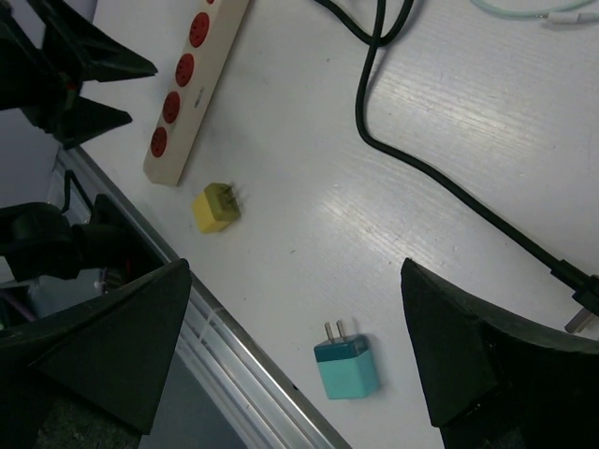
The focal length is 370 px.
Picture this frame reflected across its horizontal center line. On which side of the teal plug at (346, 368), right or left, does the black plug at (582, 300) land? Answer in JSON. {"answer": "right"}
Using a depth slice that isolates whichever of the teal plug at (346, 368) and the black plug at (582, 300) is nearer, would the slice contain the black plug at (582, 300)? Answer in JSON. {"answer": "yes"}
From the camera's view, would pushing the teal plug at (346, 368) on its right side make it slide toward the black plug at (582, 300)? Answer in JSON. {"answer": "no"}
